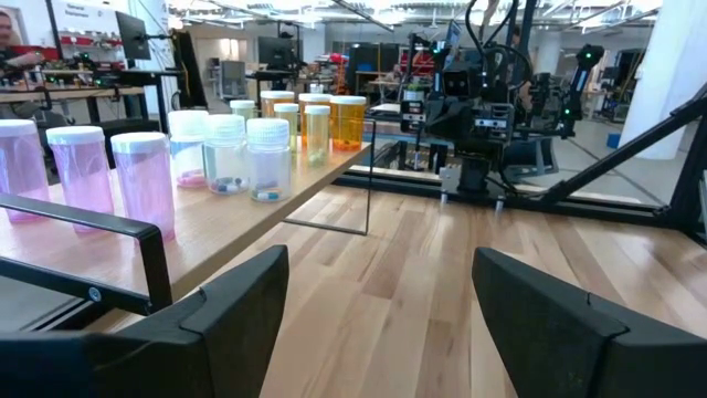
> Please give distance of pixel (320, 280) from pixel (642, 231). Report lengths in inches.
Approximately 22.4 in.
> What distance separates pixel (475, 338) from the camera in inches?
Approximately 13.9 in.
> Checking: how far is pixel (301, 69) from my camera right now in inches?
Approximately 180.2 in.
